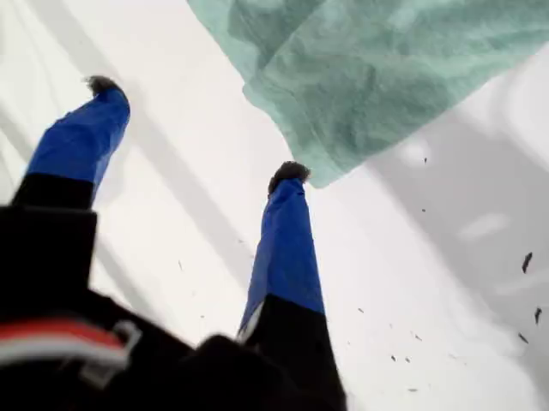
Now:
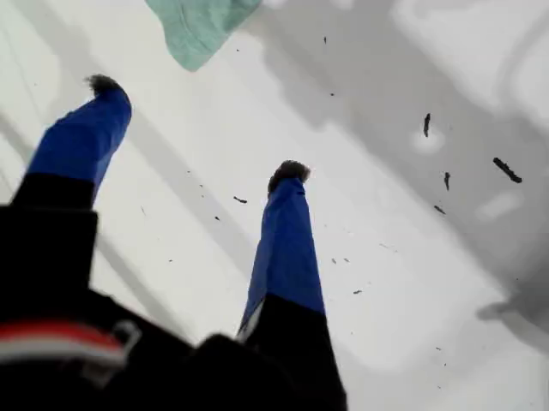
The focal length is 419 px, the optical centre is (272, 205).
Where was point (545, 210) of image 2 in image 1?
out of view
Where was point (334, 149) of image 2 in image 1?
[403, 250]
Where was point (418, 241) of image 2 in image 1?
[475, 344]
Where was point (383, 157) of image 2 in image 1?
[455, 267]
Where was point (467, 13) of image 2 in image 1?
out of view
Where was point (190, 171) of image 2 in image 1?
[241, 236]
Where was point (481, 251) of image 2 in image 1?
[538, 365]
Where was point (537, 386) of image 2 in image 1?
out of view
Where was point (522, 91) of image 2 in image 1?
out of view
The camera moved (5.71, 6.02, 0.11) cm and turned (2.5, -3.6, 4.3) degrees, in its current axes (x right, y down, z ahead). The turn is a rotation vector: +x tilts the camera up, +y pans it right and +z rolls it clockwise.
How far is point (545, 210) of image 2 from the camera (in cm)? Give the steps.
In image 1: out of view, so can't triangulate
Estimated depth ≈ 18.5 cm
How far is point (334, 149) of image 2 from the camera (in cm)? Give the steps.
In image 1: (403, 250)
Lens distortion: small
Without the rotation = (403, 250) rotated by (-2.5, 3.6, -4.3) degrees = (437, 259)
Shift in y = 259 - 149 = 110 px
Pixels from centre = 259 - 205 = 54 px
Depth = (focal length × move down - pixels from centre × move ahead) / shift = (419 × 6.02 - 54 × 0.11) / 110 = (2522.38 - 5.94) / 110 = 2516.44 / 110 = 22.9 cm
